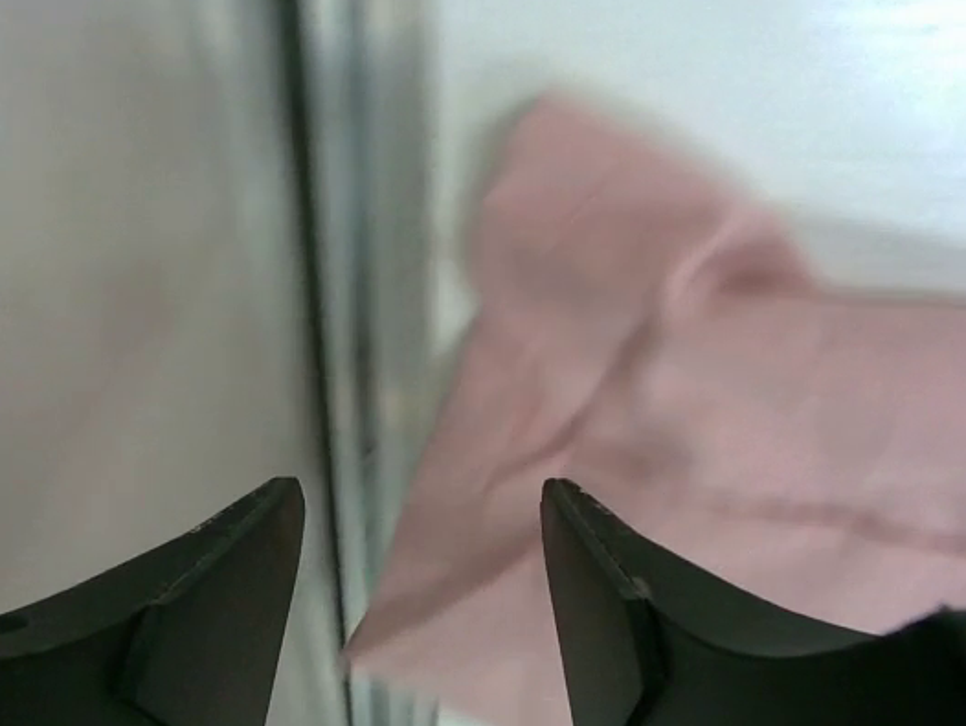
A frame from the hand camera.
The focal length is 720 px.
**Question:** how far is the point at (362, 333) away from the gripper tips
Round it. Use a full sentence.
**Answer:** The distance separating the point at (362, 333) from the fingertips is 11 centimeters.

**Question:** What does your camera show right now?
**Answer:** A blurry close-up of a creased pink cloth lying on a pale surface, with two dark gripper fingers at the bottom of the view.

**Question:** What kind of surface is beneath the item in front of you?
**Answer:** It is a smooth, pale, slightly shiny surface.

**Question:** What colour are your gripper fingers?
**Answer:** They are black or very dark grey.

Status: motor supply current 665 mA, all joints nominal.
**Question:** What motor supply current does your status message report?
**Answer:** 665 mA

